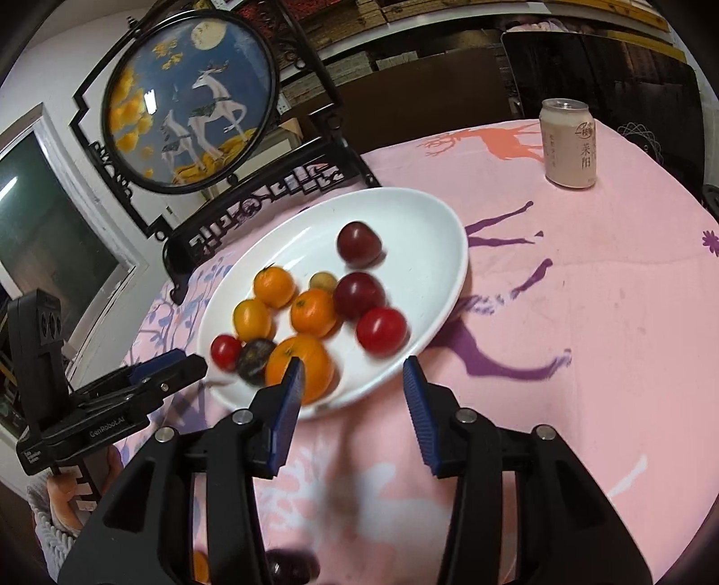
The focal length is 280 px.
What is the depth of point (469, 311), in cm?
17.9
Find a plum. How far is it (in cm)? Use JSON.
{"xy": [358, 295], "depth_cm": 18.2}
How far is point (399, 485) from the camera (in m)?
0.123
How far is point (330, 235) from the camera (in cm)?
30.8
